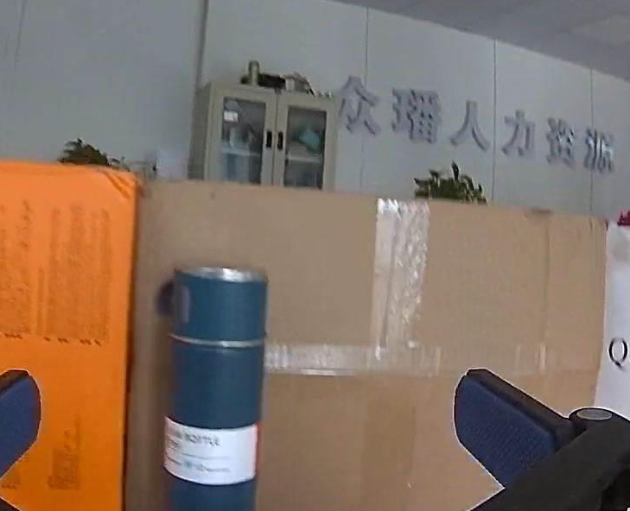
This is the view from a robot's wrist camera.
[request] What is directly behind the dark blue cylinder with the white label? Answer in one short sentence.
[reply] A brown cardboard panel with clear tape on it is behind it.
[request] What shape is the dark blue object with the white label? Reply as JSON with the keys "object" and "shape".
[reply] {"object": "dark blue object with white label", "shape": "cylinder"}
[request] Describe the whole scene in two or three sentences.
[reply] A dark blue cylinder with a white label stands in front of a large taped cardboard panel, with an orange panel to its left. Behind them is a room with a glass-doored cabinet, some green plants and large Chinese characters on a pale wall. Blue and black gripper fingers show at the lower edges of the view.
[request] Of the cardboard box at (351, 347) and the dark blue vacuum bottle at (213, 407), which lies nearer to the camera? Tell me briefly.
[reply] The nearer one is the dark blue vacuum bottle.
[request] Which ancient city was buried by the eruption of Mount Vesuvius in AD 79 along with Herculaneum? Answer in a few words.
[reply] Pompeii
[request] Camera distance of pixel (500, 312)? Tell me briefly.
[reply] Looks like 53.6 cm.
